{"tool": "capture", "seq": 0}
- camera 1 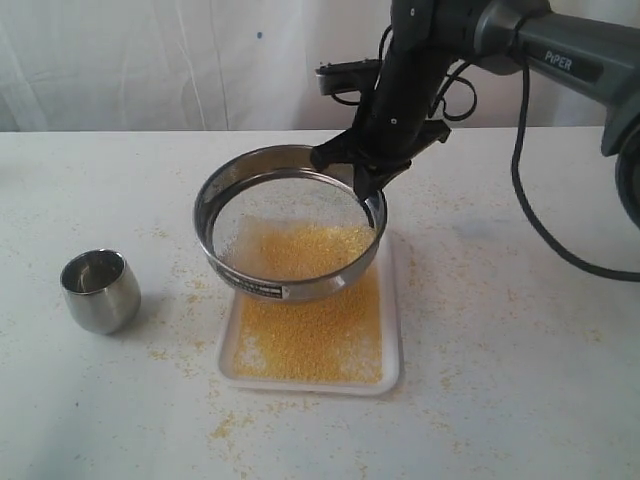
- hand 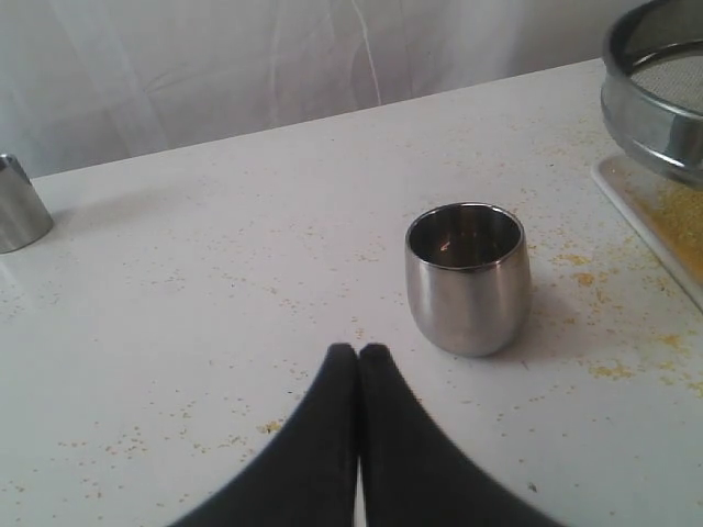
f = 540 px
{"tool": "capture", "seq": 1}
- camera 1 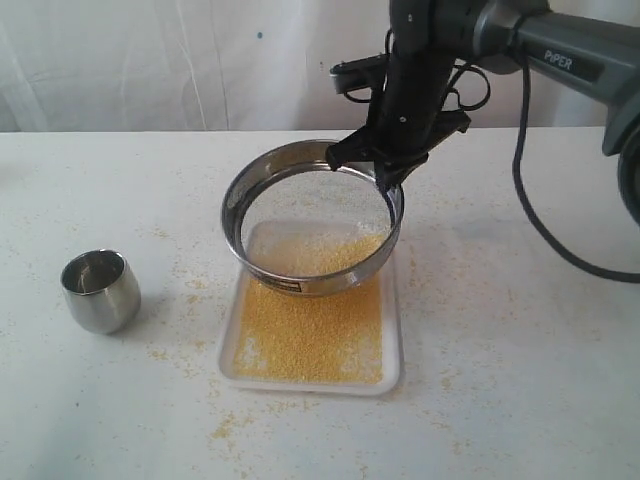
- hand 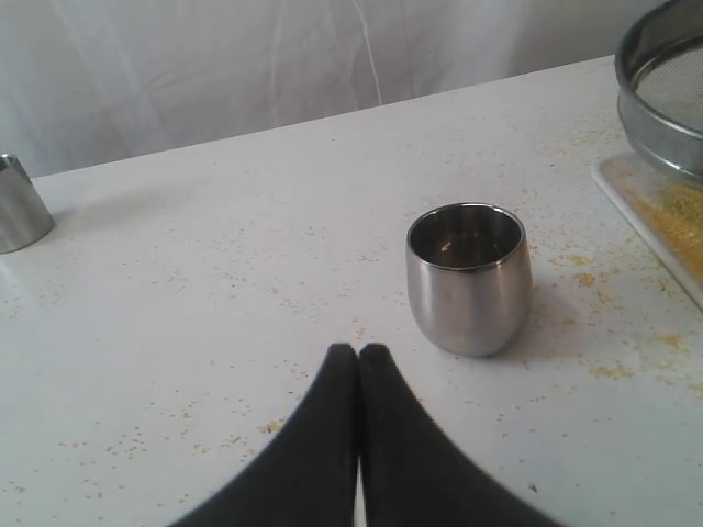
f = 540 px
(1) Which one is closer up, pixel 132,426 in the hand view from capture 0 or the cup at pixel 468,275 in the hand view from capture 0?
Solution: cup at pixel 468,275 in the hand view from capture 0
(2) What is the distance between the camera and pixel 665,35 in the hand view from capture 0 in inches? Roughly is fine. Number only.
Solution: 14
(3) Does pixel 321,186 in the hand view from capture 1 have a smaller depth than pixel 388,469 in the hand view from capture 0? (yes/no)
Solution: no
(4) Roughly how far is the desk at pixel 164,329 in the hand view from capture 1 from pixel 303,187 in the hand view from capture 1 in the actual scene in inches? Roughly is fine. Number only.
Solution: 9
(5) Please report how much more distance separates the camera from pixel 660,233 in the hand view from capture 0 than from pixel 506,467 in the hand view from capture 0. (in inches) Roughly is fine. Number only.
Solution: 5
